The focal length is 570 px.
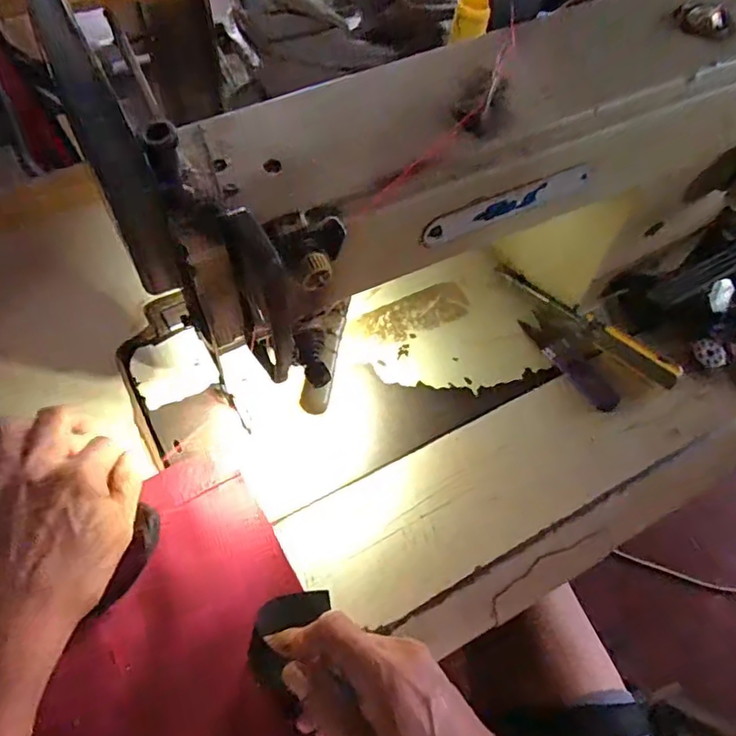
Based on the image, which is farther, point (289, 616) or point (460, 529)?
point (460, 529)

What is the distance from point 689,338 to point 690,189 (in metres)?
0.126

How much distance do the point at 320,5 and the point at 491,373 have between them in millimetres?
1369

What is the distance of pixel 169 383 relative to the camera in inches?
17.23

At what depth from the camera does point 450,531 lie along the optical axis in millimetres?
399

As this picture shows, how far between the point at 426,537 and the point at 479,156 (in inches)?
9.82

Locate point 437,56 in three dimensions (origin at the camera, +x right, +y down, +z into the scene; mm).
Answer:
(33, -151, 277)

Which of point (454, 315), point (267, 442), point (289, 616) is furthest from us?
point (454, 315)

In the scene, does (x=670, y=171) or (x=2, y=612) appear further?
(x=670, y=171)

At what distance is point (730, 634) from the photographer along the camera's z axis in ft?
3.686

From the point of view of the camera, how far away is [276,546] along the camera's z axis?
37.6 centimetres

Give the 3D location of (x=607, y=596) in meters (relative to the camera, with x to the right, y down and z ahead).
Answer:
(0.488, 0.466, 1.171)

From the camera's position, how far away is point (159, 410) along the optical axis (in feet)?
1.407

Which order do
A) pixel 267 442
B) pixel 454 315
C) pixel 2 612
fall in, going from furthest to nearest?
pixel 454 315, pixel 267 442, pixel 2 612

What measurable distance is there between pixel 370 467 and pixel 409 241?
19.9 cm

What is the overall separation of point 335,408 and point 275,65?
132.3 cm

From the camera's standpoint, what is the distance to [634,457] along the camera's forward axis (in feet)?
1.414

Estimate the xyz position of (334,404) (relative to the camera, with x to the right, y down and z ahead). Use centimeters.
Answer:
(-2.6, 2.8, 44.3)

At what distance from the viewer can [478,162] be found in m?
0.269

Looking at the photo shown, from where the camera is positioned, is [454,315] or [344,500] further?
[454,315]

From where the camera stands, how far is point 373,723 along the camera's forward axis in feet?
0.937

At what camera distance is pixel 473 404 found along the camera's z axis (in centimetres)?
45.2

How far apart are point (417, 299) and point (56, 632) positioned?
1.120 ft
